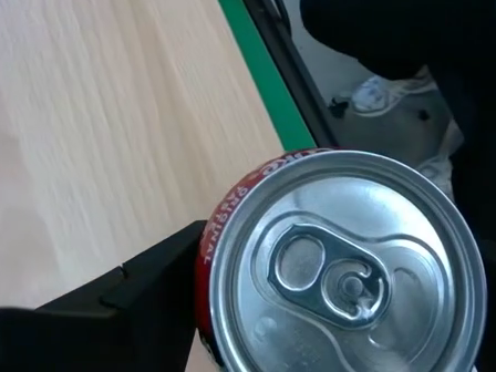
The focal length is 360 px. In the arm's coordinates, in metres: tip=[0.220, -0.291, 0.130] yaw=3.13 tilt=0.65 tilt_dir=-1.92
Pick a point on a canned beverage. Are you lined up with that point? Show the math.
Canned beverage: pixel (341, 267)
Spot straight below the gripper: (322, 239)
Offset right in the picture ~ -0.007 m (measured in the arm's xy plane; from this camera angle, the point appears right of the landing spot)
Offset up in the picture ~ -0.009 m
Picture right, in the arm's axes = (cos(yaw), sin(yaw)) = (cos(3.13), sin(3.13)) = (-1.000, 0.012)
Picture up, in the arm's axes = (-sin(yaw), cos(yaw)) = (-0.012, -1.000)
Move = offset right * picture right + offset up * picture up = -0.007 * (-1.000, 0.012) + (-0.009) * (-0.012, -1.000) = (0.007, 0.009) m
Target = tip + move = (0.220, -0.291) + (0.007, 0.009) = (0.227, -0.282) m
Length of the move = sqrt(0.007**2 + 0.009**2) = 0.011 m
Lined up (within 0.02 m)? 0.011 < 0.02, so yes
